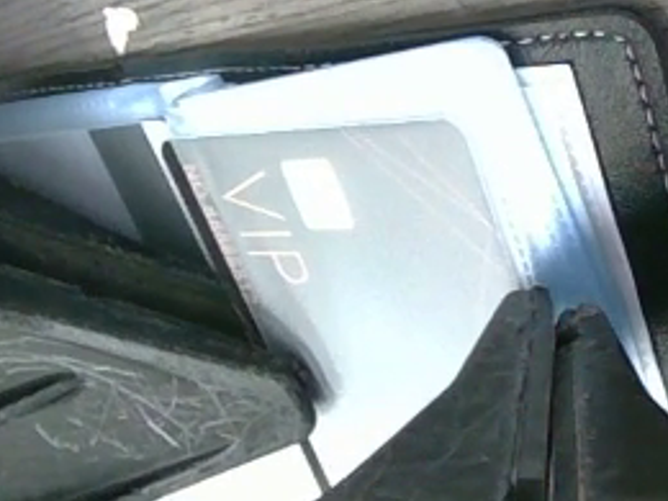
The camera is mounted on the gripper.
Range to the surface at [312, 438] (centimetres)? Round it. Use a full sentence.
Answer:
Seen from the camera, the surface at [312, 438] lies at a depth of 19 cm.
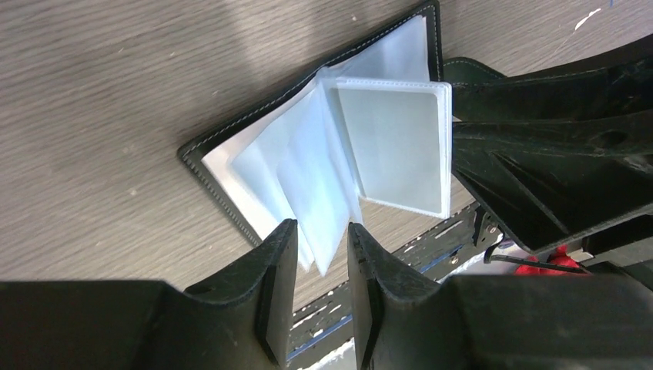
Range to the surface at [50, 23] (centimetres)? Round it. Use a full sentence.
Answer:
Seen from the camera, the surface at [50, 23] lies at a depth of 11 cm.
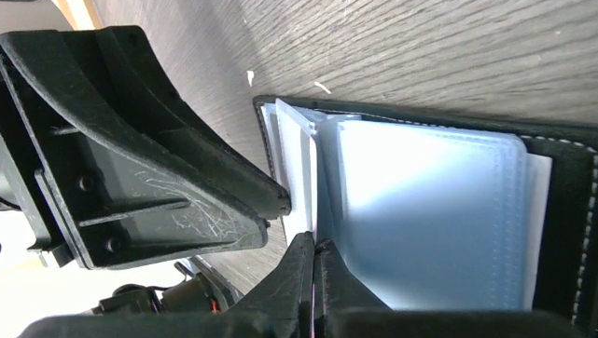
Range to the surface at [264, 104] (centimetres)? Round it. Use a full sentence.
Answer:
Seen from the camera, the surface at [264, 104] lies at a depth of 19 cm.
